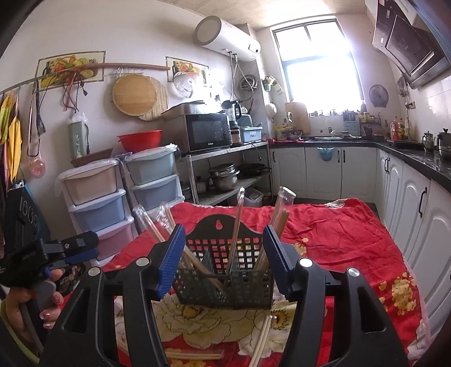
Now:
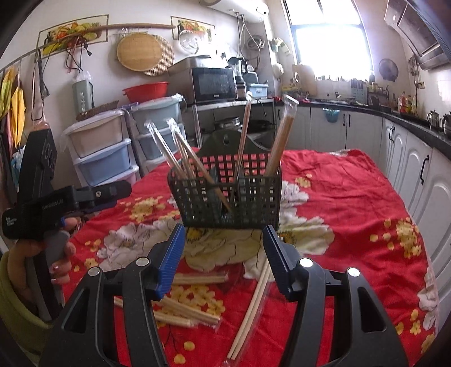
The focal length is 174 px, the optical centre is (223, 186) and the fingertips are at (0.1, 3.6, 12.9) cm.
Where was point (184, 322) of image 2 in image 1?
out of view
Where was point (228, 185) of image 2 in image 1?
[221, 276]
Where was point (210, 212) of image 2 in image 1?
[204, 294]
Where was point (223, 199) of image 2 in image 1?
[217, 284]
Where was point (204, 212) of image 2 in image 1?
[199, 294]
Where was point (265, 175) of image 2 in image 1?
[257, 267]
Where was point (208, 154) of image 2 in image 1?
[200, 238]
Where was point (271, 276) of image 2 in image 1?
[264, 352]
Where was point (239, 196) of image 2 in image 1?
[232, 284]
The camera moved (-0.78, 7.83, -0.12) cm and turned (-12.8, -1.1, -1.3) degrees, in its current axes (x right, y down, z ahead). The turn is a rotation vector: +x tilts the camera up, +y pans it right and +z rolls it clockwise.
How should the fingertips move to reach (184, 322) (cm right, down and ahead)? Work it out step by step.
In image 1: out of view, so can't triangulate
Depth by eye ~ 14.8 cm
Right of the camera ~ -4.5 cm
Down from the camera ~ 15.6 cm
Offset = (right, down, depth) - fingertips = (-4.5, 15.6, 14.8) - (0.1, 3.6, 12.9) = (-4.6, 12.0, 1.9) cm
Between the fingers? no
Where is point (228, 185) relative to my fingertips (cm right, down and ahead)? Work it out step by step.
In image 1: (221, 276)
Lens distortion: too large to triangulate
Depth by eye ~ 25.2 cm
Right of the camera = (x - centre x) * depth / focal length = (228 - 223) * 25.2 / 174 = 0.7 cm
Down from the camera = (y - centre y) * depth / focal length = (185 - 186) * 25.2 / 174 = -0.1 cm
Offset = (right, down, depth) - fingertips = (0.7, -0.1, 25.2) - (0.1, 3.6, 12.9) = (0.6, -3.7, 12.3) cm
Between the fingers? no
